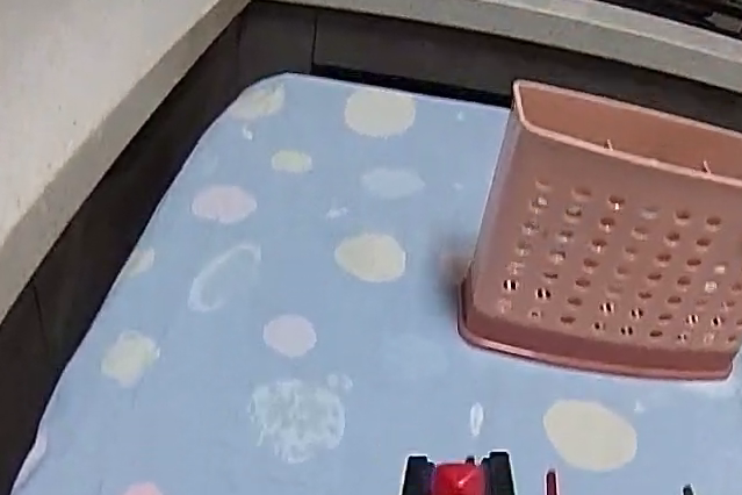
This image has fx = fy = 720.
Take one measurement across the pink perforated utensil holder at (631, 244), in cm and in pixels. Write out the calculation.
True span ≈ 15.9 cm
Edges: (603, 373), (667, 113)
Span in pixels = sqrt((667 - 603)^2 + (373 - 113)^2) = 268 px
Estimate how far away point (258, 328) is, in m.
0.390
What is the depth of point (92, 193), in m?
0.452
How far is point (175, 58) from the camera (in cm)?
54.7
